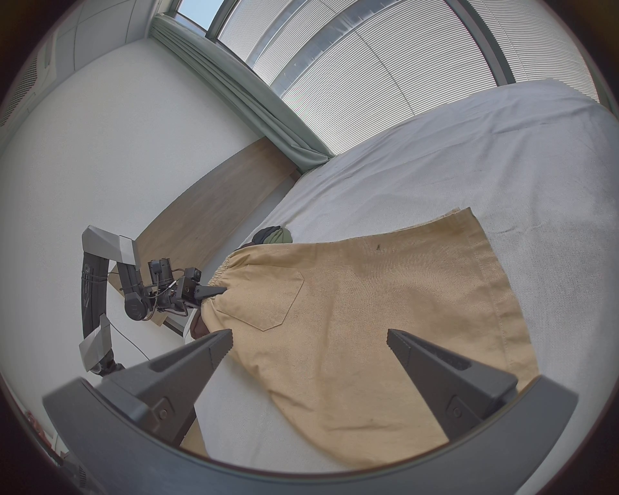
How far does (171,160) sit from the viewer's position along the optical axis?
0.80 metres

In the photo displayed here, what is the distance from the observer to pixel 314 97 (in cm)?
91.6

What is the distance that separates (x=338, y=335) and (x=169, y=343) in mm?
986

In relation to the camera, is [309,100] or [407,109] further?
[309,100]

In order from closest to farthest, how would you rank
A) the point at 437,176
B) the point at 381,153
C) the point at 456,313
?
the point at 456,313
the point at 437,176
the point at 381,153

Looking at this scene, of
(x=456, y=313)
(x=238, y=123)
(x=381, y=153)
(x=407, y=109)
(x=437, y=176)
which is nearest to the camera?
(x=456, y=313)

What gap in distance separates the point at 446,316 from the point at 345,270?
14.0cm

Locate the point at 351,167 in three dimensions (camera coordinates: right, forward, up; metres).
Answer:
(0.179, 0.644, 0.334)

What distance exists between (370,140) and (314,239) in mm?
827

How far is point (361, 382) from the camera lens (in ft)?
0.41

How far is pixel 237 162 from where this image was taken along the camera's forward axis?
1056mm

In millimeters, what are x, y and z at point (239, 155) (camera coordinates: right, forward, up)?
(-505, 1067, 674)

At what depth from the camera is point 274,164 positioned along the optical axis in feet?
4.06

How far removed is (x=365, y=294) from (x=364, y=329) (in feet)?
0.14

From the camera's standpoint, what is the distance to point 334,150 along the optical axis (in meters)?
1.18

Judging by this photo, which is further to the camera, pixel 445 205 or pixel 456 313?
pixel 445 205

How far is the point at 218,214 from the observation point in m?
0.94

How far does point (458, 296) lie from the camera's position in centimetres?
12.3

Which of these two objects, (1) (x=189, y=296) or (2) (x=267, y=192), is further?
(2) (x=267, y=192)

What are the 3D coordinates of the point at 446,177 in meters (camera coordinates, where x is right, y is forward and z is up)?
(0.252, 0.238, 0.129)

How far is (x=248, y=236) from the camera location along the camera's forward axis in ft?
3.15

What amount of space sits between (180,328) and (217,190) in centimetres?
84.2

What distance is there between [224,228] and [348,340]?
990 millimetres
